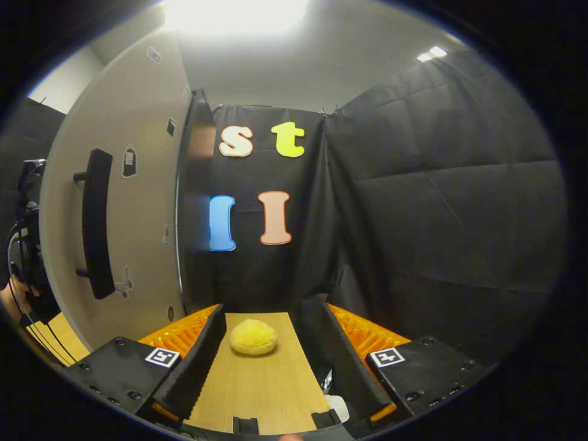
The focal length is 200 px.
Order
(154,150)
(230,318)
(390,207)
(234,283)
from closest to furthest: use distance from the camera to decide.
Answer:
(154,150) < (390,207) < (230,318) < (234,283)

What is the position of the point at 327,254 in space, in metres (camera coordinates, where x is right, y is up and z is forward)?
(0.172, -0.191, 0.958)

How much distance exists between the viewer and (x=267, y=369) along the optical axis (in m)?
0.400

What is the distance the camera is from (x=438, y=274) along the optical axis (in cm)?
43.7

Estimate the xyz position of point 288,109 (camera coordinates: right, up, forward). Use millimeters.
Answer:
(-14, 783, 1045)

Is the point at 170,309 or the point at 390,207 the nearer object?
the point at 170,309

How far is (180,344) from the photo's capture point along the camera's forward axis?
72mm

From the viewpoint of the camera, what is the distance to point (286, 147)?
3.296ft

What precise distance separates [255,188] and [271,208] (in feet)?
0.452

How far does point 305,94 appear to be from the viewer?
1.129m

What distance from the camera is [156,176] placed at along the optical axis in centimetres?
27.2

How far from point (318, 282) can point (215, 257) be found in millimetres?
535

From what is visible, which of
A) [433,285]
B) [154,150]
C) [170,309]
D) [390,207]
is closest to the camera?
[154,150]

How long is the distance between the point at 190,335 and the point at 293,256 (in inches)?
35.13

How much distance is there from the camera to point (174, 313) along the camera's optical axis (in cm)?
30.4

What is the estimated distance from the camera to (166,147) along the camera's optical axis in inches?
11.74

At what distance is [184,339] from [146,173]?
28.3 centimetres

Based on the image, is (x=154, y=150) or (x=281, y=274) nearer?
(x=154, y=150)

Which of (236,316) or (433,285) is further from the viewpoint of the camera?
(236,316)

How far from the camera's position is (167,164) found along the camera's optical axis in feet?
1.023

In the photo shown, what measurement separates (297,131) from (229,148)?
1.330ft

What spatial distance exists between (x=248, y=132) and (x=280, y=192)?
0.432m

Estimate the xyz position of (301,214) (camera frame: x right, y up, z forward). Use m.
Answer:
(0.036, 0.033, 0.989)
